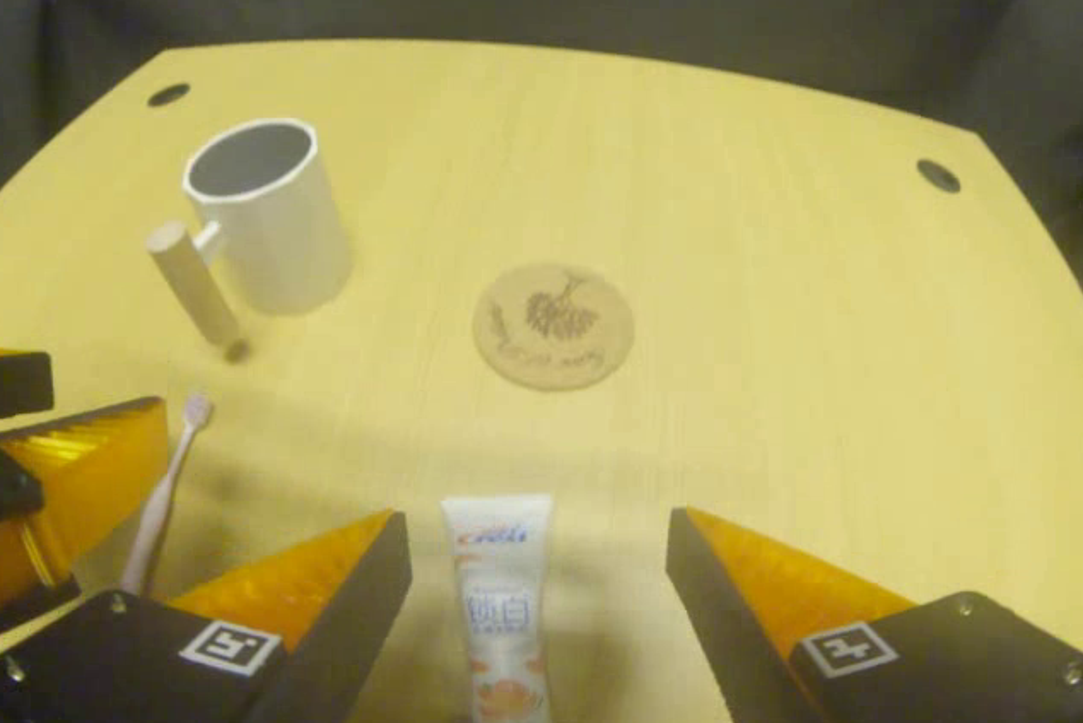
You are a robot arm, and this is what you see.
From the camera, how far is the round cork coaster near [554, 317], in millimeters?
328 millimeters.
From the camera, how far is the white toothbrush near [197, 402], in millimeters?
259 millimeters.
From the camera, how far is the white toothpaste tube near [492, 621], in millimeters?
183 millimeters.
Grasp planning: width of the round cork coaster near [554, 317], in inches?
3.7 inches.
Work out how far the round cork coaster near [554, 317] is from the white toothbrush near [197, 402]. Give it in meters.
0.221 meters.
